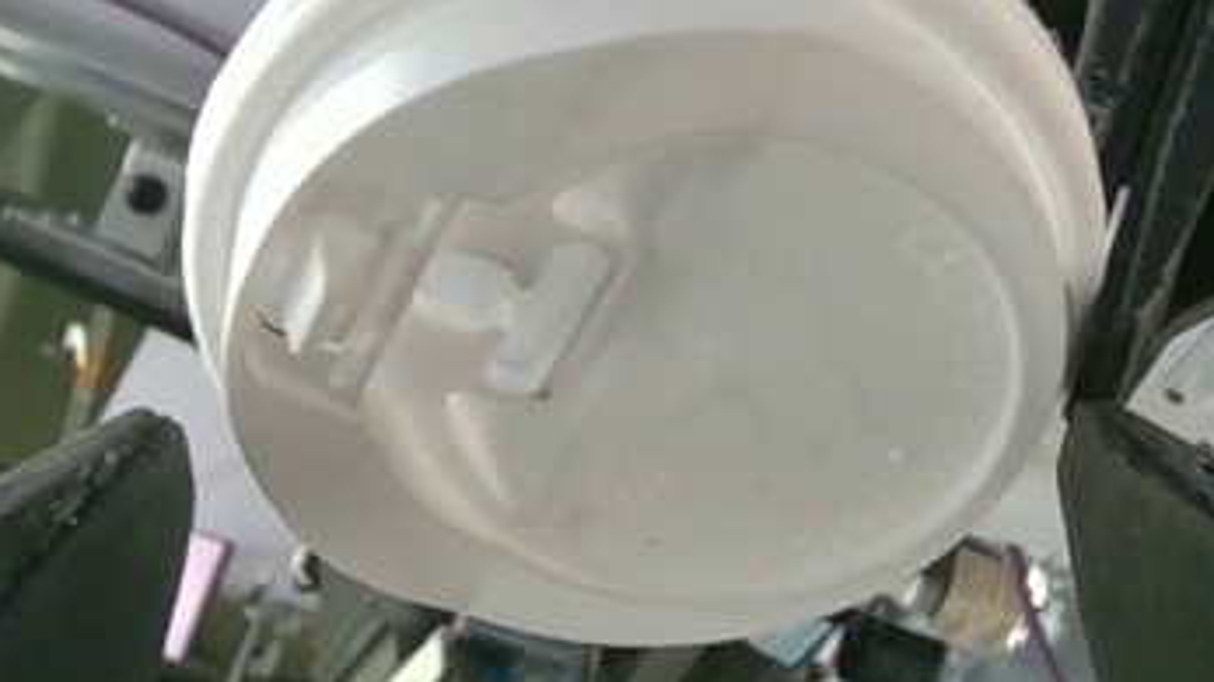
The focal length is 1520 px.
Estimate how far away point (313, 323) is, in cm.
12.6
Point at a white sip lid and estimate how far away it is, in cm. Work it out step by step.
Position in the image: (648, 218)
Edges: (201, 128), (1066, 359)
Size in the image = √((1066 - 201)² + (359 - 128)²) = 895 px
True size ≈ 7.8 cm
Depth = focal length · true size / size in the image = 1520 · 7.8 / 895 = 13.2 cm
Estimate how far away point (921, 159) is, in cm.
12.5
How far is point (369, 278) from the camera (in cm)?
12.5
